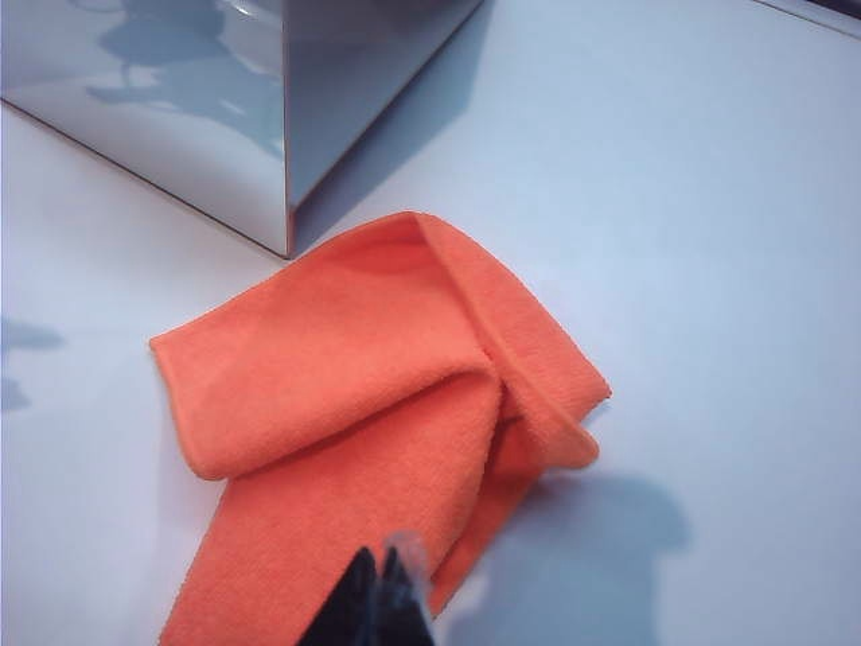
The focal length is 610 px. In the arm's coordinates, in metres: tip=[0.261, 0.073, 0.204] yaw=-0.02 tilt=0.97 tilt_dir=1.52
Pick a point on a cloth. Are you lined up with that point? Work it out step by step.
Cloth: pixel (386, 389)
Going straight down, the gripper lands at: (400, 581)
Offset right in the picture ~ -0.007 m
Offset up in the picture ~ 0.064 m
Picture right, in the arm's axes = (cos(yaw), sin(yaw)) = (cos(-0.02), sin(-0.02)) = (1.000, -0.020)
Picture up, in the arm's axes = (-sin(yaw), cos(yaw)) = (0.020, 1.000)
Move = offset right * picture right + offset up * picture up = -0.007 * (1.000, -0.020) + 0.064 * (0.020, 1.000) = (-0.006, 0.064) m
Goal = tip + move = (0.261, 0.073) + (-0.006, 0.064) = (0.255, 0.137) m
Length of the move = sqrt((-0.006)**2 + 0.064**2) = 0.064 m
Lined up (within 0.02 m)? 0.064 >= 0.02, so no
